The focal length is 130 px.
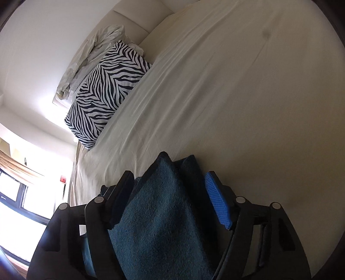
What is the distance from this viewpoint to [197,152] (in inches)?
5.59

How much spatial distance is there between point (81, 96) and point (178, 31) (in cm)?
54.4

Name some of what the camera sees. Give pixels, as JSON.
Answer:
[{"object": "bright window", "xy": [19, 204]}]

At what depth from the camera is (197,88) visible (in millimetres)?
186

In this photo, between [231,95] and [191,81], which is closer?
[231,95]

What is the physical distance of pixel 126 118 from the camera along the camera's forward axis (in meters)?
0.371

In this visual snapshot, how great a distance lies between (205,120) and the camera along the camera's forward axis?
0.495ft

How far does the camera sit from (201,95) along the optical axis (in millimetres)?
173

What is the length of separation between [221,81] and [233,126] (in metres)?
0.071

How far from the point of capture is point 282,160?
74mm

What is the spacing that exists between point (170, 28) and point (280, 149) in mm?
830

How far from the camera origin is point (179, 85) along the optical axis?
22.2cm

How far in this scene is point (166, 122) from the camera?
0.208m

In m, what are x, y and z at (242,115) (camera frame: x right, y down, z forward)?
(0.073, -0.023, 0.117)

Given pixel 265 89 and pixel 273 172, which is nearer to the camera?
pixel 273 172

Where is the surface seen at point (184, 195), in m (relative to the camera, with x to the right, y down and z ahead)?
(0.016, 0.058, 0.126)

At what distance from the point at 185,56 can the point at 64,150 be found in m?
2.185

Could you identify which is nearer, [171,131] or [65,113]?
[171,131]
